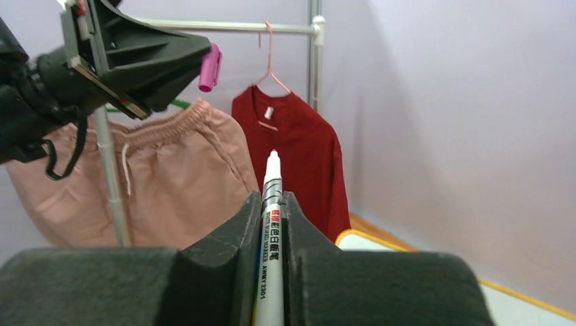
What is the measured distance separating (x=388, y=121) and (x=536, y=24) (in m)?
0.348

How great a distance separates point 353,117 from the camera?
2.867 ft

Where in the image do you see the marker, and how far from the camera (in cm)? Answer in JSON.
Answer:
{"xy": [271, 258], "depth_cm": 9.9}

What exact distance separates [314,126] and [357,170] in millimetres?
416

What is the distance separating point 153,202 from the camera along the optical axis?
53.5 cm

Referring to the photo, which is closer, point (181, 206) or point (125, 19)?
point (125, 19)

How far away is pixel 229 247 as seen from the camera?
0.080m

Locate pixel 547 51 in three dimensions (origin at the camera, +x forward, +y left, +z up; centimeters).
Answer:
(50.4, -45.8, 19.1)

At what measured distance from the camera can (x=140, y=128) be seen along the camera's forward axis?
0.493m

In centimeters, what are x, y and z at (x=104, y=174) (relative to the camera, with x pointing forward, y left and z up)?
(49.1, 30.6, -2.3)

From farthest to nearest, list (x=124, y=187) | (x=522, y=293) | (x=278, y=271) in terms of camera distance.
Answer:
(x=522, y=293) → (x=124, y=187) → (x=278, y=271)

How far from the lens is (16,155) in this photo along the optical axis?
274 mm

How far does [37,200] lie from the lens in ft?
1.664

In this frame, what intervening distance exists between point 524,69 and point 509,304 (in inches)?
17.14

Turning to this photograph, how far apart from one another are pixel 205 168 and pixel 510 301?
465 mm

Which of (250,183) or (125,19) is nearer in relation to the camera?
(125,19)

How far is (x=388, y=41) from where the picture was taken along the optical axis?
0.733 meters

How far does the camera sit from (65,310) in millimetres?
31
